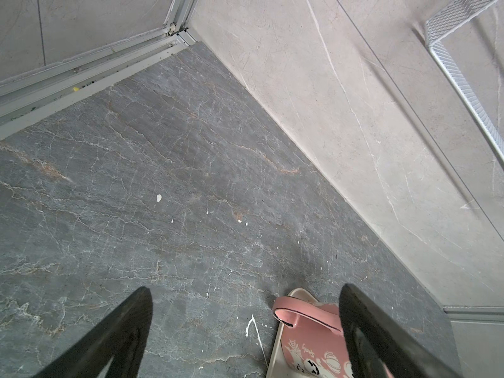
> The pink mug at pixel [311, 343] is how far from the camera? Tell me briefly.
The estimated depth of the pink mug at pixel [311, 343] from the camera is 11.0 in.
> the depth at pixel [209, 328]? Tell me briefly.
The distance between the lens and pixel [209, 328] is 10.5 in.
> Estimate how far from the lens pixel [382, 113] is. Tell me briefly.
Looking through the camera, pixel [382, 113] is about 17.7 in away.
